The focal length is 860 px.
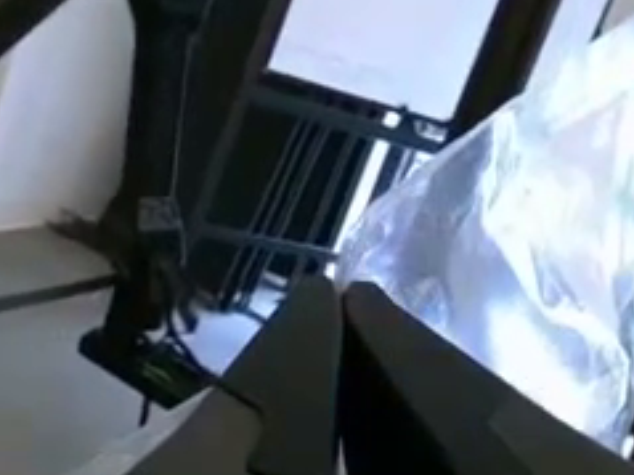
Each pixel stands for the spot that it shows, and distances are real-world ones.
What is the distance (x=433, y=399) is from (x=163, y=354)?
0.776 metres

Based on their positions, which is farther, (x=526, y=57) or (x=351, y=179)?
(x=351, y=179)

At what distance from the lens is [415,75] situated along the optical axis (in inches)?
121.38

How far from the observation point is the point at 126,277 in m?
0.797

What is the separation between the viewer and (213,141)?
113.12 inches

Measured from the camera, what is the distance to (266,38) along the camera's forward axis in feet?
9.077

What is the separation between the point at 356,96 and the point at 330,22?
0.296 metres

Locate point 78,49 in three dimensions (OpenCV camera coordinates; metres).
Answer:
(-0.826, -0.652, 2.882)

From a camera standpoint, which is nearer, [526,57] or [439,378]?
[439,378]

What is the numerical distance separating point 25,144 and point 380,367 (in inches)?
119.20

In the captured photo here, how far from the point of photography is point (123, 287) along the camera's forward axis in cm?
80.4

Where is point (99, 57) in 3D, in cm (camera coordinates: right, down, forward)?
(-77.8, -64.6, 298.7)

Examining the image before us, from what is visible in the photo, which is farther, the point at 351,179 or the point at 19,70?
the point at 351,179

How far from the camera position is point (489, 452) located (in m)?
0.066

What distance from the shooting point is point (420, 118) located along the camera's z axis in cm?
317.9

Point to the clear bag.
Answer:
(417, 277)

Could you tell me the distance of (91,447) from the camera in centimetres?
205.6

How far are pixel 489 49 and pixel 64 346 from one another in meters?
2.058
